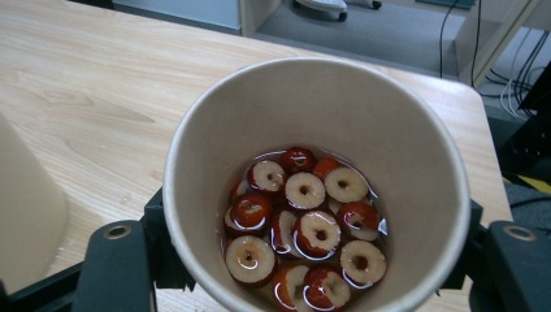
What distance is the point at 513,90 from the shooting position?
1.332 m

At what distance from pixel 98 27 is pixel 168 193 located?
43.1cm

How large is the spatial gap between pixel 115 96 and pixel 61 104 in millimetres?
50

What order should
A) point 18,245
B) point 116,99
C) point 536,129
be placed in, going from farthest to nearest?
point 536,129, point 116,99, point 18,245

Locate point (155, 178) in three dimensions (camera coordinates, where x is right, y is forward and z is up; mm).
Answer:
(-96, 226, -18)

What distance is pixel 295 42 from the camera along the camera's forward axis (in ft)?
5.232

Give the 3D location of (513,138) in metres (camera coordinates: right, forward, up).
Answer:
(0.956, 1.119, 0.070)

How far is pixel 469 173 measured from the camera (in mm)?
243

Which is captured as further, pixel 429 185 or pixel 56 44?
pixel 56 44

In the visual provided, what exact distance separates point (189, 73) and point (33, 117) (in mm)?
155

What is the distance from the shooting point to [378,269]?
84mm

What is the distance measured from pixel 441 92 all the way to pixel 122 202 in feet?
1.115

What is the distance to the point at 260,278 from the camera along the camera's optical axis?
84mm

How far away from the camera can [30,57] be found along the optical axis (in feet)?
1.092

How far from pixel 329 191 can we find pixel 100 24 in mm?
442

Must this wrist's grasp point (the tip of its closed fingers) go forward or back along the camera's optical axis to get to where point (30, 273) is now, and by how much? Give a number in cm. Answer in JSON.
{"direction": "forward", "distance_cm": 5.4}

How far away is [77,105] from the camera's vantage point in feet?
0.918

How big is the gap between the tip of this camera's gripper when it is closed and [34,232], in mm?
163

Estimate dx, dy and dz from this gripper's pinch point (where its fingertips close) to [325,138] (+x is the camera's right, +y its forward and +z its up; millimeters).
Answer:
(12, 6, 14)

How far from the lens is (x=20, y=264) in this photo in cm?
15.9

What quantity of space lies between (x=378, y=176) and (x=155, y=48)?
1.139ft

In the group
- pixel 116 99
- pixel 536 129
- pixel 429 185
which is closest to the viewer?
pixel 429 185

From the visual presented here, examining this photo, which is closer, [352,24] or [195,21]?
[195,21]

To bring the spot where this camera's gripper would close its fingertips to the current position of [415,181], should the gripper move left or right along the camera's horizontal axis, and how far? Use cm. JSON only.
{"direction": "right", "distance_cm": 3.4}

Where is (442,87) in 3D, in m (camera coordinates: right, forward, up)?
(0.195, 0.326, 0.079)

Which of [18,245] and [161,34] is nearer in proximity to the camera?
[18,245]

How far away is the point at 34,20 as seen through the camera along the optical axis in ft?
1.297
